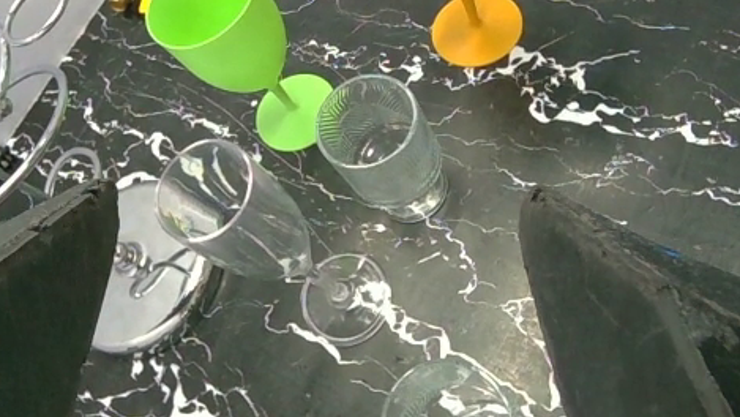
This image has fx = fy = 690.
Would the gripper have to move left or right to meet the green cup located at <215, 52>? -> left
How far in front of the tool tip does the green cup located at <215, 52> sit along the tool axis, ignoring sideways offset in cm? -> 23.4
